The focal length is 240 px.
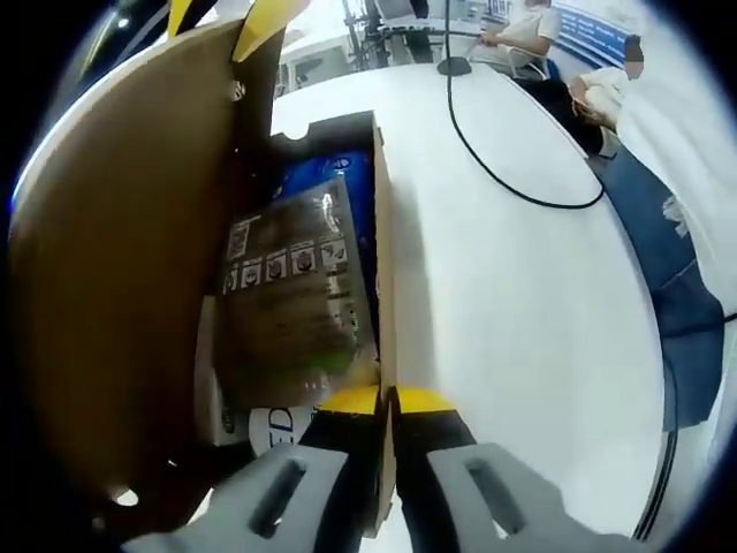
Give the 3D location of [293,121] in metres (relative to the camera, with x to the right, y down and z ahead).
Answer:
(-0.177, -0.310, 0.380)

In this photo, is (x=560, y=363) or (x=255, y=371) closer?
(x=255, y=371)

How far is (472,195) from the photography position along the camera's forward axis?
23.2 centimetres

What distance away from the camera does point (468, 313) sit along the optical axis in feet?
0.613

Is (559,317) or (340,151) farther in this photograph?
(340,151)

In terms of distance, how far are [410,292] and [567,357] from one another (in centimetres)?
15.1

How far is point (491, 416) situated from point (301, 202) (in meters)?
0.224

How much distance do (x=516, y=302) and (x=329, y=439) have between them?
0.178 metres

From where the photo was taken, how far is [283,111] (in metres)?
0.421

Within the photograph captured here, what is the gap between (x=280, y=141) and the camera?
7.58 inches

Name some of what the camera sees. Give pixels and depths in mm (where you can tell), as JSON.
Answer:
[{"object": "white table", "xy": [519, 323], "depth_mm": 175}, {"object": "clear plastic bag", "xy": [294, 300]}, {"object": "black cable", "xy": [553, 205]}]

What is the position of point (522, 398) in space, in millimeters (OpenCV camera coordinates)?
(109, 92, 151)

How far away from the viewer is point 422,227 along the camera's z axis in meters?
0.226

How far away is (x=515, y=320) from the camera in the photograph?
0.580 ft

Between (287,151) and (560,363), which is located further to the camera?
(287,151)

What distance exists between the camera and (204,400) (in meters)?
0.124

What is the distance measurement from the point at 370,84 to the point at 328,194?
42.1cm

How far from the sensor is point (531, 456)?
0.128 meters
